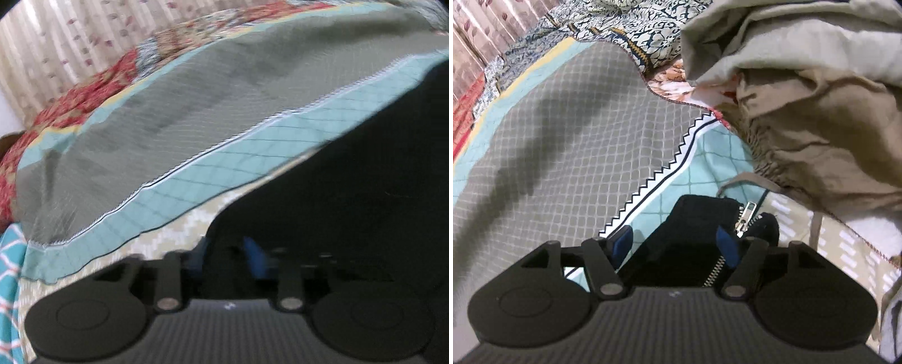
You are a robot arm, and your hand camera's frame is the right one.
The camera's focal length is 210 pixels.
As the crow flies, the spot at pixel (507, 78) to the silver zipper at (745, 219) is 20 inches.
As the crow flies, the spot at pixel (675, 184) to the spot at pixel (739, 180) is 2 inches.
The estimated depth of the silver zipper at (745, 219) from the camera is 6 inches.
